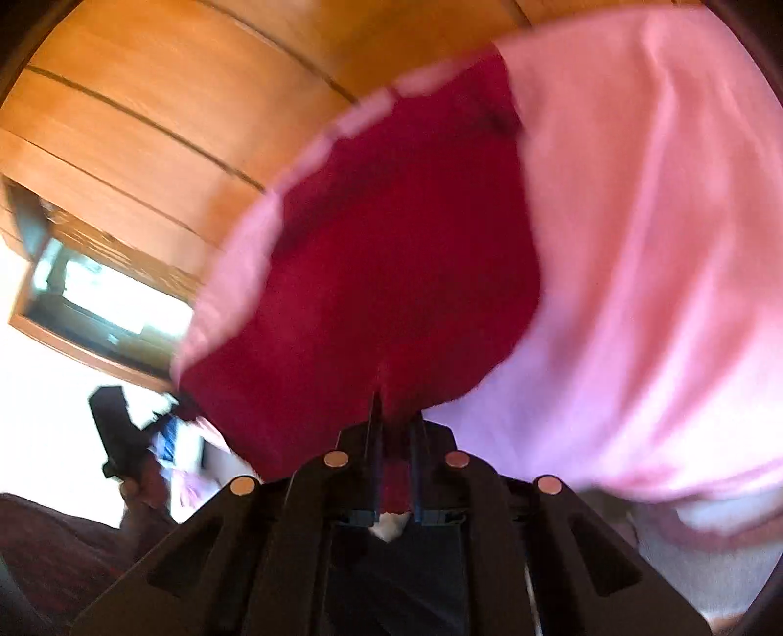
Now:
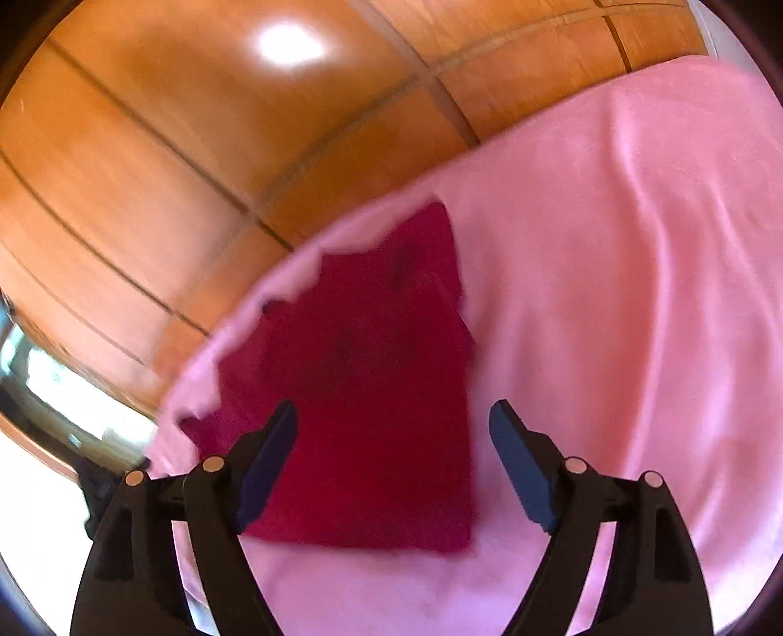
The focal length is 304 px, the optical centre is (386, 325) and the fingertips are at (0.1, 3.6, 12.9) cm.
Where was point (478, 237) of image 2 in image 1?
[528, 80]
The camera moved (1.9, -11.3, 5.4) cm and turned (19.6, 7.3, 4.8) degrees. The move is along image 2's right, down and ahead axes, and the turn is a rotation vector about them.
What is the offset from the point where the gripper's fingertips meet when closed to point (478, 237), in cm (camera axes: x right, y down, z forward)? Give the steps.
Same point in image 1: (528, 80)
Lens distortion: too large to triangulate
Depth by eye ≈ 27.0 cm
Right of the camera ≈ 8.8 cm
Down from the camera ≈ -8.4 cm
Offset = (right, down, depth) - fingertips = (8.8, -8.4, 27.0) - (0.1, 3.6, 12.9) = (8.7, -12.0, 14.1) cm
Between the fingers? no
